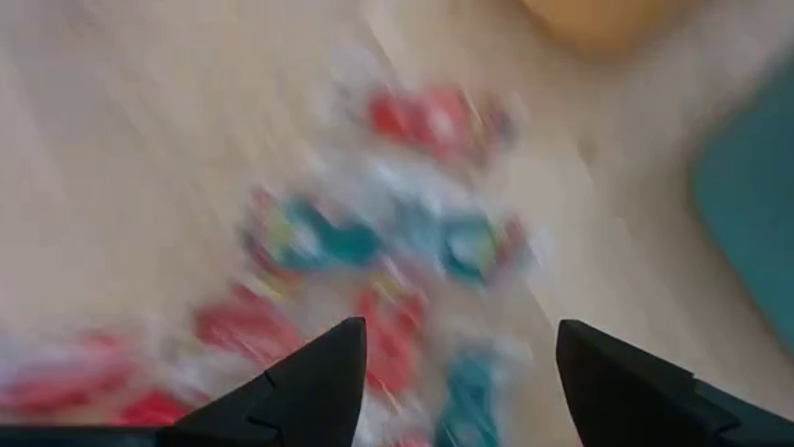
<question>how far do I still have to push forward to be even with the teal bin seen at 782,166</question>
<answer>2.7 cm</answer>
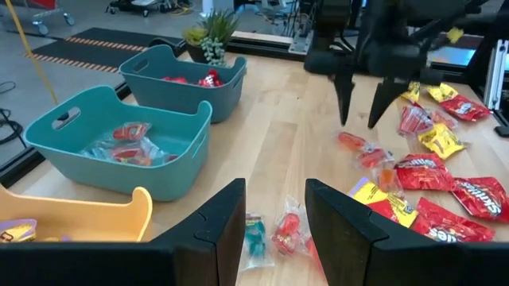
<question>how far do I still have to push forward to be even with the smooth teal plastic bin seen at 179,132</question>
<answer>28.7 cm</answer>
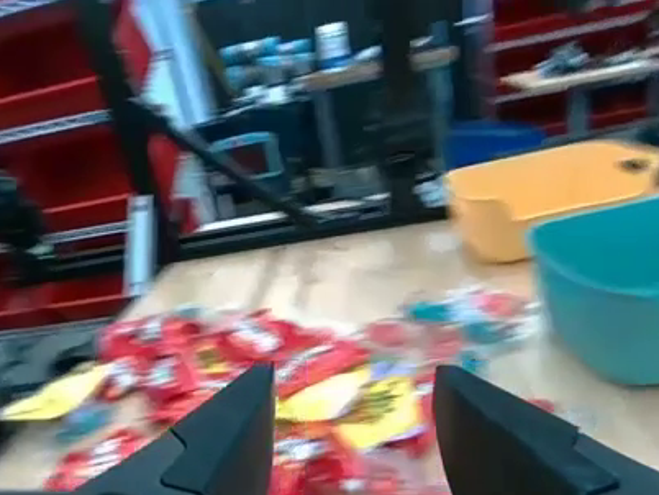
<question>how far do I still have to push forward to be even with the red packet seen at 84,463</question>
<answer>21.1 cm</answer>
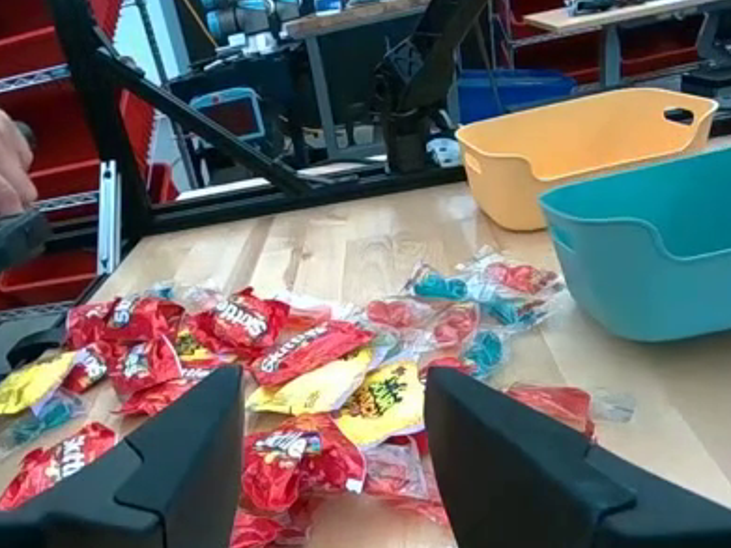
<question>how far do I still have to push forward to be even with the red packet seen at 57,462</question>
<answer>21.7 cm</answer>
